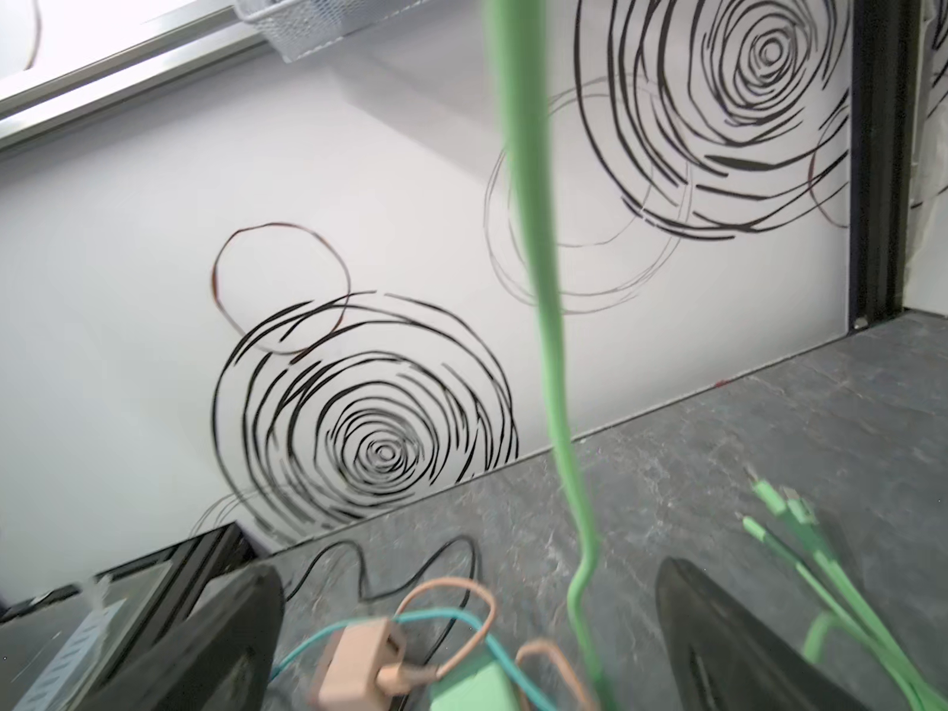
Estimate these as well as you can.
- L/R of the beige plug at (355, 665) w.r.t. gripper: Left
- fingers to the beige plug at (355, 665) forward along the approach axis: 0.067 metres
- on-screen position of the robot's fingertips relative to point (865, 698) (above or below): Above
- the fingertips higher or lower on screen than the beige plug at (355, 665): Higher
